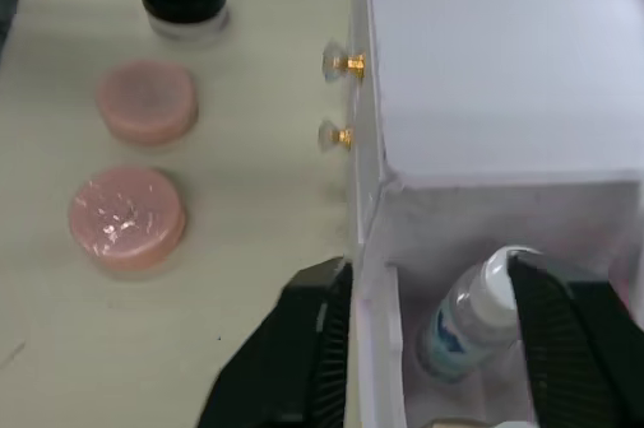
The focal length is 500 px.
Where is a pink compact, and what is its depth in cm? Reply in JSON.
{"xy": [126, 218], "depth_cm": 25.7}
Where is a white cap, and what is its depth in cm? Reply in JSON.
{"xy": [490, 292], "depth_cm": 15.0}
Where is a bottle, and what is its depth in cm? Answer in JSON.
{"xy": [476, 324], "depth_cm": 16.3}
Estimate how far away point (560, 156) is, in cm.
17.5
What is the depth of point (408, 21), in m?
0.195
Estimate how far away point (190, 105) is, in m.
0.291
